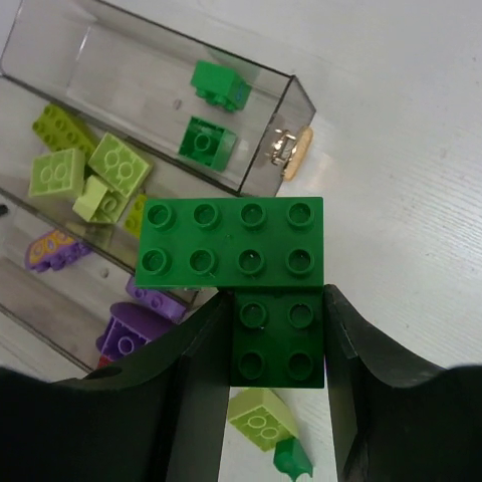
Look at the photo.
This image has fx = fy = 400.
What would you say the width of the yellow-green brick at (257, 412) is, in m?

For the yellow-green brick at (257, 412), the width is 0.047 metres.

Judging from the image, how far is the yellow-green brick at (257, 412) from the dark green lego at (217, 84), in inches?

Measured point to point, the yellow-green brick at (257, 412) and the dark green lego at (217, 84) are 9.1 inches apart.

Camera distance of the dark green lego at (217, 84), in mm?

The dark green lego at (217, 84) sits 279 millimetres from the camera.

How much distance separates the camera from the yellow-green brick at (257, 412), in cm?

The range from the camera to the yellow-green brick at (257, 412) is 27.7 centimetres.

